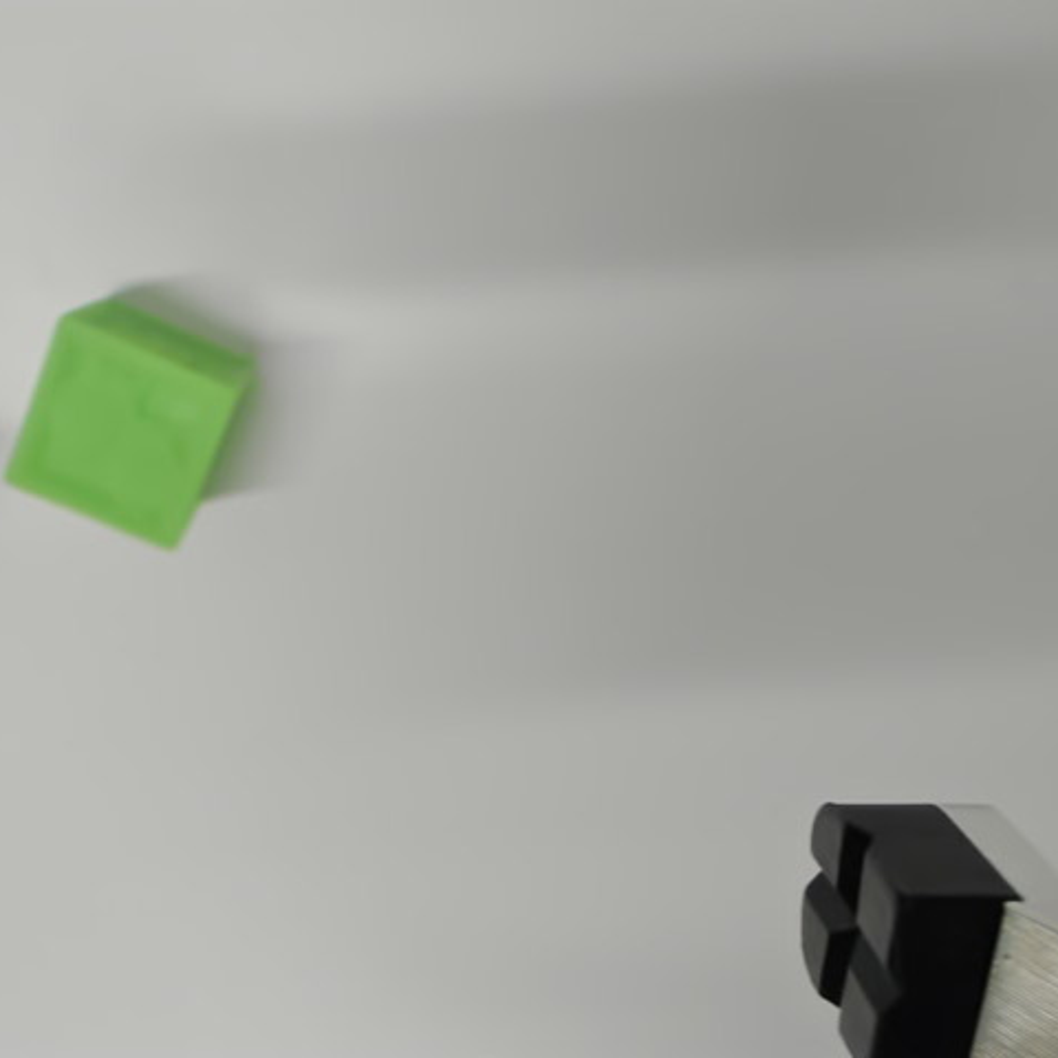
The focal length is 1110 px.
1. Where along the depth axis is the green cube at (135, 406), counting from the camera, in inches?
About 13 inches.
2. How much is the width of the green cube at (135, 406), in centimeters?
About 5 centimeters.
